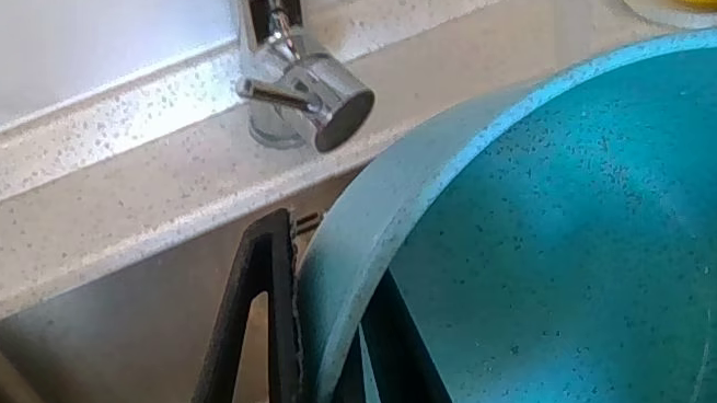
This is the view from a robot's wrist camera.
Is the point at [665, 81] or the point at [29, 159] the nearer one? The point at [665, 81]
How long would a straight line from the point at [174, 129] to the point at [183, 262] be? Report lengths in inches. ~4 inches
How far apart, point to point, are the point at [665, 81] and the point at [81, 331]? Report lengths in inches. ~15 inches
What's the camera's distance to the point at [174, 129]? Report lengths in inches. ~19 inches
